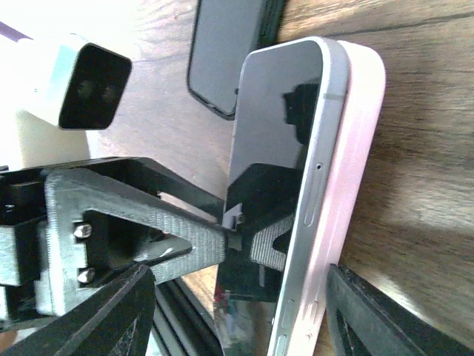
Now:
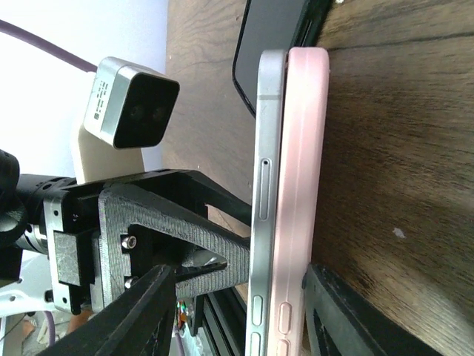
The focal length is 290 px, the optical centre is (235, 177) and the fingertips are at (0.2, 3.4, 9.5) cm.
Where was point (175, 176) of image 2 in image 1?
[125, 163]
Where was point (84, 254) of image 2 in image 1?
[25, 248]
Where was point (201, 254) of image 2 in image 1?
[156, 246]
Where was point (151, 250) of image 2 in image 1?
[106, 239]
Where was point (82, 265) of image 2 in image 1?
[22, 261]
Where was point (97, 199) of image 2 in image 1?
[43, 184]
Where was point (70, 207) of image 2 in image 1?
[5, 195]
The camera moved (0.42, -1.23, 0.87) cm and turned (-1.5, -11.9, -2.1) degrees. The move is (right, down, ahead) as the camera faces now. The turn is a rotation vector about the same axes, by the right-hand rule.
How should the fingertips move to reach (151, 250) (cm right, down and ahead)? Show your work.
In image 1: (106, 239)
Lens distortion: small
Corrected for the turn = (106, 239) rotated by (1.5, 11.9, 2.1) degrees = (172, 224)
Shift in y = 224 - 250 = -26 px
Pixels from centre = 224 - 177 = 47 px
Depth = (focal length * move down - pixels from centre * move ahead) / shift = (290 * (-1.23) - 47 * 0.87) / (-26) = (-356.7 - 40.89) / (-26) = -397.59 / (-26) = 15.3 cm
Right of the camera = (x - centre x) * depth / focal length = (151 - 235) * 15.3 / 290 = -4.4 cm
Down from the camera = (y - centre y) * depth / focal length = (250 - 177) * 15.3 / 290 = 3.9 cm
From the fingertips = (right, down, depth) - fingertips = (-4.4, 3.9, 15.3) - (0.2, 3.4, 9.5) = (-4.6, 0.5, 5.8) cm
Between the fingers? no
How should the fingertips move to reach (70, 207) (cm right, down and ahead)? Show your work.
In image 1: (5, 195)
Lens distortion: small
Corrected for the turn = (5, 195) rotated by (1.5, 11.9, 2.1) degrees = (90, 179)
Shift in y = 179 - 207 = -28 px
Pixels from centre = 179 - 177 = 2 px
Depth = (focal length * move down - pixels from centre * move ahead) / shift = (290 * (-1.23) - 2 * 0.87) / (-28) = (-356.7 - 1.74) / (-28) = -358.44 / (-28) = 12.8 cm
Right of the camera = (x - centre x) * depth / focal length = (70 - 235) * 12.8 / 290 = -7.3 cm
Down from the camera = (y - centre y) * depth / focal length = (207 - 177) * 12.8 / 290 = 1.3 cm
From the fingertips = (right, down, depth) - fingertips = (-7.3, 1.3, 12.8) - (0.2, 3.4, 9.5) = (-7.5, -2.1, 3.3) cm
Between the fingers? no
